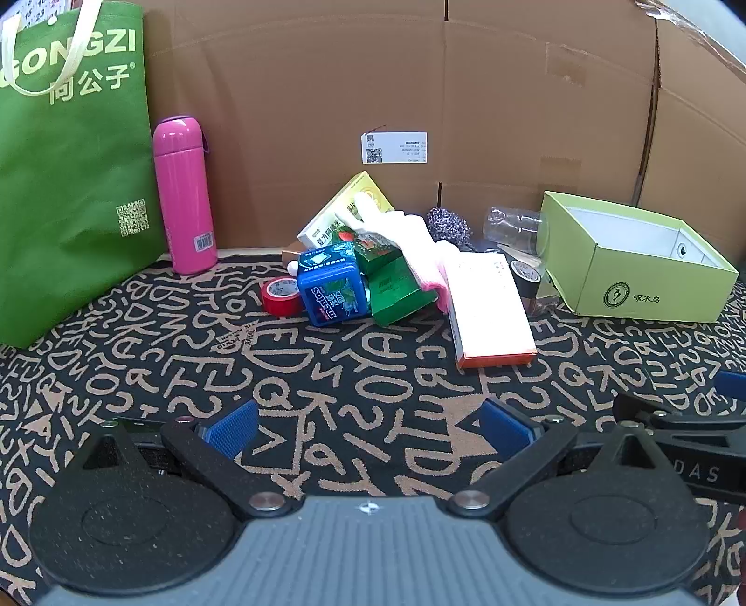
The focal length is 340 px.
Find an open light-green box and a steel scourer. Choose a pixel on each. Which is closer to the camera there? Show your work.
Open light-green box: pixel (653, 289), depth: about 29.3 cm
Steel scourer: pixel (449, 224), depth: about 38.7 cm
Depths: 29.3 < 38.7
Answer: open light-green box
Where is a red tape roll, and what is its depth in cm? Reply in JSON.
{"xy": [281, 296], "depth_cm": 31.9}
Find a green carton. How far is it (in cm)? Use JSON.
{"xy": [397, 299], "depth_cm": 30.0}
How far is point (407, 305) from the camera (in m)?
0.297
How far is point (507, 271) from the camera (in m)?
0.308
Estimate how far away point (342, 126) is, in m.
0.369
